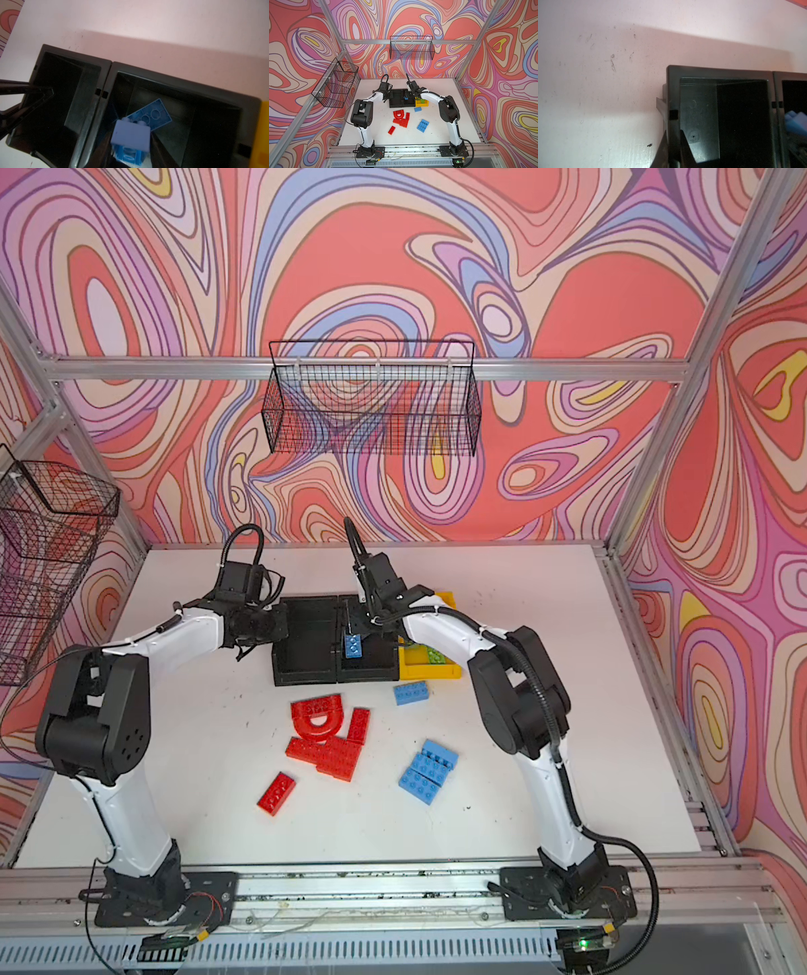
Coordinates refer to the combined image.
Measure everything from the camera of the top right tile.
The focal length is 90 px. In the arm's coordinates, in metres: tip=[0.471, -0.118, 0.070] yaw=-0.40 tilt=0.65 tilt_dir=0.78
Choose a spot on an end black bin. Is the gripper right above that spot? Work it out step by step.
End black bin: at (720, 73)
Where the gripper would land: (671, 137)
Error right in the picture ~ 0.039 m
Error up in the picture ~ 0.058 m
Picture right, in the arm's axes = (cos(yaw), sin(yaw)) = (cos(-0.40), sin(-0.40)) = (0.921, -0.389)
Picture up, in the arm's axes = (-sin(yaw), cos(yaw)) = (0.389, 0.921)
Move = error right * picture right + error up * picture up = 0.039 * (0.921, -0.389) + 0.058 * (0.389, 0.921) = (0.058, 0.038) m
Goal = tip + move = (0.471, -0.118) + (0.058, 0.038) = (0.529, -0.080) m
Length of the move = sqrt(0.058**2 + 0.038**2) = 0.069 m
Lined up (within 0.02 m)? 0.069 >= 0.02, so no
